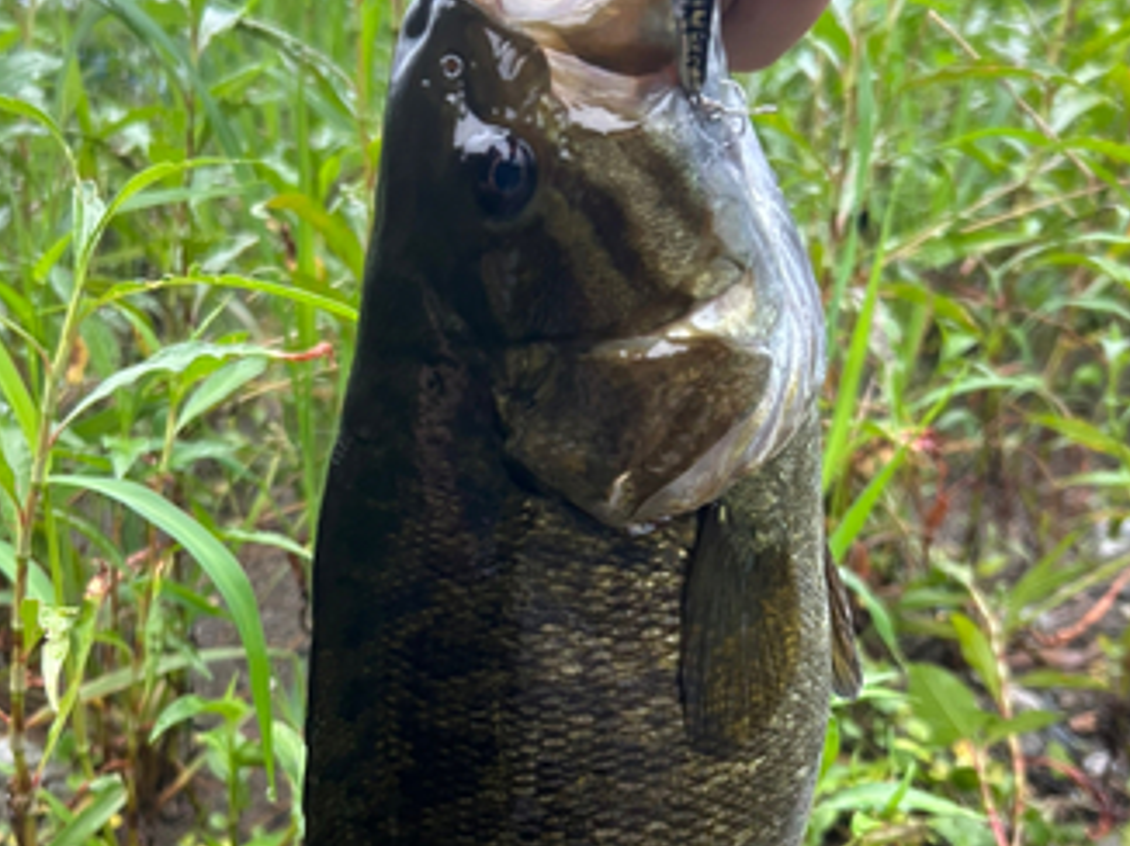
(1) From the camera, how far is the green leaf at (213, 570), in cm?
Solution: 48.4 centimeters
